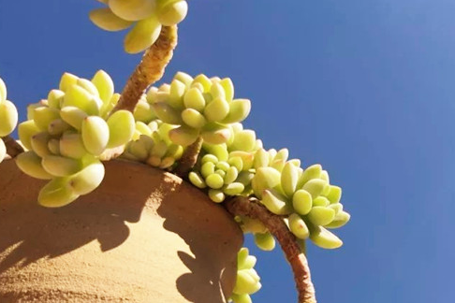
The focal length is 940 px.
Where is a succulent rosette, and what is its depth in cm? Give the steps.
Pixel: (73, 137)
Endpoints: (39, 203), (107, 74)
Apparent size = √((107 - 39)² + (203 - 74)²) = 146 px
Physical size ≈ 5.3 cm
Distance = focal length × physical size / apparent size = 940 × 5.3 / 146 = 34.1 cm
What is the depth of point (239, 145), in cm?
42.4
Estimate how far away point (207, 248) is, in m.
0.384
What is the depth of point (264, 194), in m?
0.387
